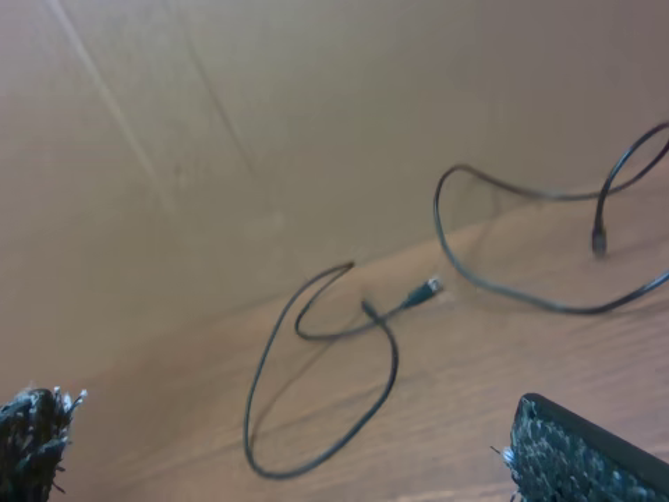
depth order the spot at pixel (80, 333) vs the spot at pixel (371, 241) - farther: The spot at pixel (80, 333).
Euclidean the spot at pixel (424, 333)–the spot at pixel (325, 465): 161mm.
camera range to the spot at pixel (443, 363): 406mm.
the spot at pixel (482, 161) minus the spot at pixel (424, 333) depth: 135mm.
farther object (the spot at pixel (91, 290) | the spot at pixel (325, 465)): The spot at pixel (91, 290).
